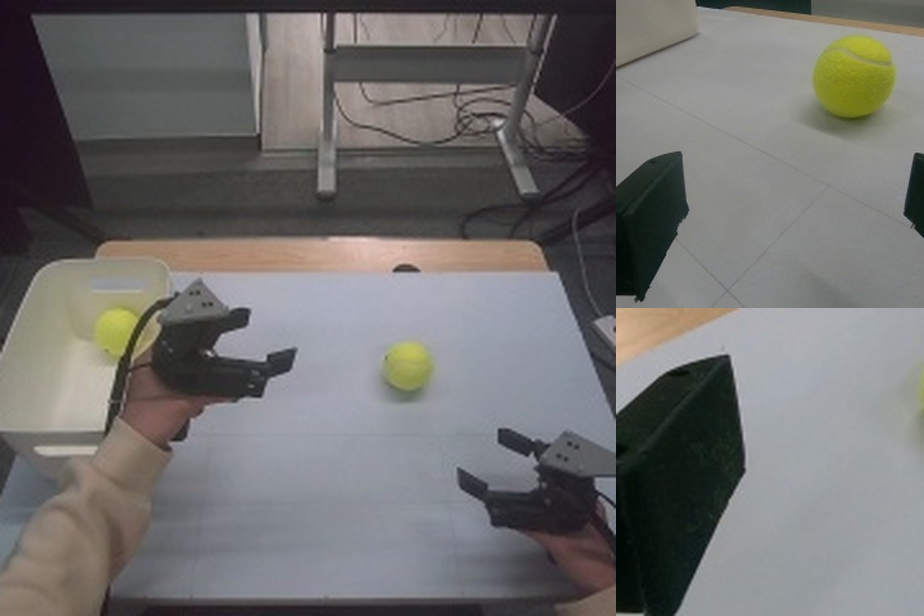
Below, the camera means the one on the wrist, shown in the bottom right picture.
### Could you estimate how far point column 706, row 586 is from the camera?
approx. 11.6 in

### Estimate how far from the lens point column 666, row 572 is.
approx. 3.3 in

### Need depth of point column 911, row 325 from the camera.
approx. 16.7 in

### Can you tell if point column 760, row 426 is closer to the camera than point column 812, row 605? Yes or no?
no

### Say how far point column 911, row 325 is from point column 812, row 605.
approx. 10.3 in

